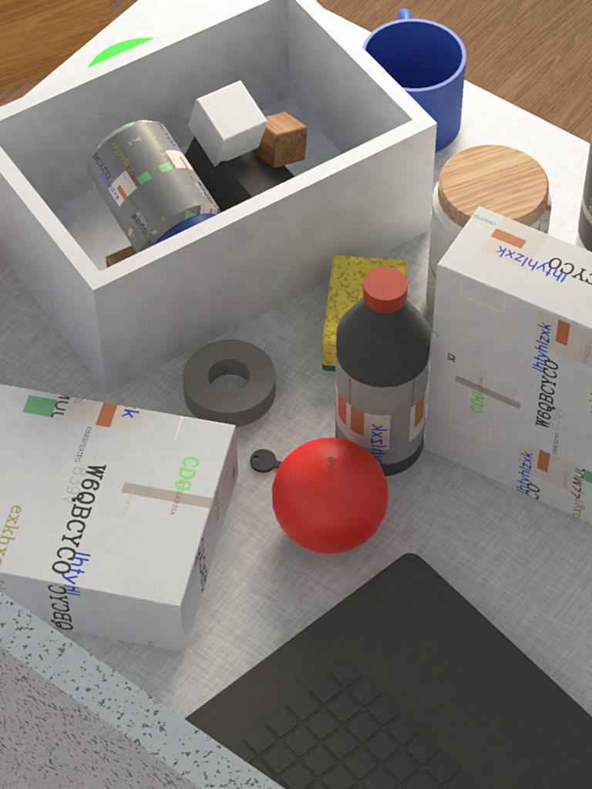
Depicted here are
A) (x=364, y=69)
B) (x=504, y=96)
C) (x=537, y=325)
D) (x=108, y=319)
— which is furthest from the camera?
(x=504, y=96)

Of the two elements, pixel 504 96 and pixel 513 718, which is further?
pixel 504 96

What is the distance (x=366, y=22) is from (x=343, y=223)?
1.550 m

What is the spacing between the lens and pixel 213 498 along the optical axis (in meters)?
1.403

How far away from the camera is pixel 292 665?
4.509 feet

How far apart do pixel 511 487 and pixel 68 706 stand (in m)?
0.686

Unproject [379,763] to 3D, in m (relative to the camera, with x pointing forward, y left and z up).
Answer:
(1.329, -0.055, -0.243)

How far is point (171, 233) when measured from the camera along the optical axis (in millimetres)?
1489

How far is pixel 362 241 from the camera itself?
1589mm

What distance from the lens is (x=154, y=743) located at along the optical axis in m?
0.816

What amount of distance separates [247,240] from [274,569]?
248 millimetres

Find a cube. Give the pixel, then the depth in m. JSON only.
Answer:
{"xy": [227, 123], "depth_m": 1.547}

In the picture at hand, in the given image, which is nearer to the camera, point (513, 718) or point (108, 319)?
point (513, 718)

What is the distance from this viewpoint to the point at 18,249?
1566mm

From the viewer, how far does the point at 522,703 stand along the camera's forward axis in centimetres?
135.5

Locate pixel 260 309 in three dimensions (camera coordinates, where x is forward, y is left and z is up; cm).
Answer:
(157.3, 2.7, 6.6)

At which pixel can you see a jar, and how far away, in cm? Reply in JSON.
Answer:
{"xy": [148, 184], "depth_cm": 149.8}

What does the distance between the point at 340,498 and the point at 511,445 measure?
137mm

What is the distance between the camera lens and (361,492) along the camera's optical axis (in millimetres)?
1394
